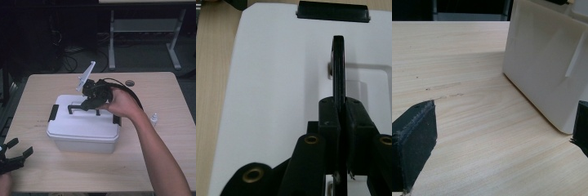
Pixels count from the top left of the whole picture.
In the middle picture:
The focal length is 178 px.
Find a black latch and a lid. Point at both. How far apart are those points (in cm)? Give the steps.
Black latch: at (332, 11), depth ≈ 16.4 cm
Lid: at (270, 81), depth ≈ 13.4 cm
Offset in the image plane ≈ 8.4 cm
Depth offset = 16.4 - 13.4 = 3.0 cm
Distance = √(offset in the image plane² + depth offset²) = √(8.4² + 3.0²) = 8.9 cm
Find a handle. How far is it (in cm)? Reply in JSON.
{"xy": [338, 67], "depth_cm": 10.9}
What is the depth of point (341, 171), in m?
0.082
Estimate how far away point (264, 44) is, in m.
0.148
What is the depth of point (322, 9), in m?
0.164
